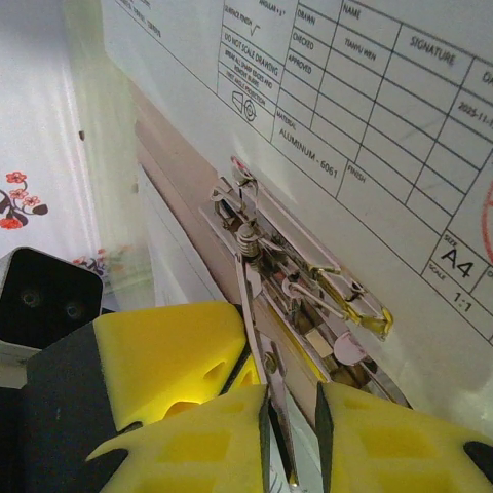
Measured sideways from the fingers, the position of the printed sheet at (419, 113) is 2 cm right.
